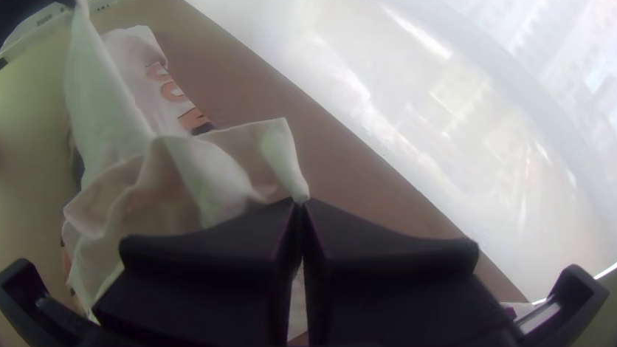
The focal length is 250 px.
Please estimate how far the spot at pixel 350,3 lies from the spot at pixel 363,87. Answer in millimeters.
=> 210 millimeters
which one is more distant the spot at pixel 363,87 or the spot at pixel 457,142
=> the spot at pixel 363,87
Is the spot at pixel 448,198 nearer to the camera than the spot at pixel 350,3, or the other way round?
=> the spot at pixel 350,3
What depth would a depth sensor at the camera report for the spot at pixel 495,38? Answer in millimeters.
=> 316 millimeters
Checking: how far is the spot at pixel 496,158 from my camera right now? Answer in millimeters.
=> 433 millimeters
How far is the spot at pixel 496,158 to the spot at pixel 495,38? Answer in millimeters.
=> 246 millimeters
